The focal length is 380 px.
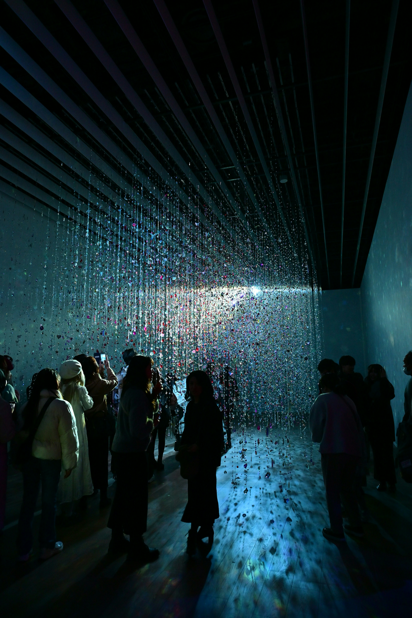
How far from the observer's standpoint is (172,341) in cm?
945

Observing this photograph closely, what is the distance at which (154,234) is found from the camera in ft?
26.8

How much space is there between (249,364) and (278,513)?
8.30 metres

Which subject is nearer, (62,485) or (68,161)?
(62,485)

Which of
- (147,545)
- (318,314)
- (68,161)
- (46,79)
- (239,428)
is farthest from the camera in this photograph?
(318,314)

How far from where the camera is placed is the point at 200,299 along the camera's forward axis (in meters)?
9.78

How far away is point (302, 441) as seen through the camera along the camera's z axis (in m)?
6.85

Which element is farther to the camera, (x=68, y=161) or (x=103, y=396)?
(x=68, y=161)

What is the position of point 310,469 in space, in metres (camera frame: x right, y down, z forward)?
(1.33, 2.04, 4.77)

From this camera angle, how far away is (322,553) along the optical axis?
2488mm

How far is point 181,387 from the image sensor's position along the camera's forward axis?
7062 millimetres

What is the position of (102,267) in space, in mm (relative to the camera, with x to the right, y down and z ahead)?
(-2318, -924, 8375)

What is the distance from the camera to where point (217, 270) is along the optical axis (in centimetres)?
985

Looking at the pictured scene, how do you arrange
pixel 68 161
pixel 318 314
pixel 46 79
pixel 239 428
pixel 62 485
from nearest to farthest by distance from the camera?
pixel 62 485 < pixel 46 79 < pixel 68 161 < pixel 239 428 < pixel 318 314

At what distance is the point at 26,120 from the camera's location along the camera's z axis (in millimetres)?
4852

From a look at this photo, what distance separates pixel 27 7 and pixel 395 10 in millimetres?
3236

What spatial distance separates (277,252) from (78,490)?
7.59 metres

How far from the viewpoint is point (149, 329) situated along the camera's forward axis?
925 cm

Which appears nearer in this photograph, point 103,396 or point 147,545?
point 147,545

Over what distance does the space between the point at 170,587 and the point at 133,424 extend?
2.99 feet

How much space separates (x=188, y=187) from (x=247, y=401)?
713 cm

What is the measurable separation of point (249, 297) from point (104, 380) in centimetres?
814

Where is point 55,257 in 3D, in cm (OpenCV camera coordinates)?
(-290, -99, 721)
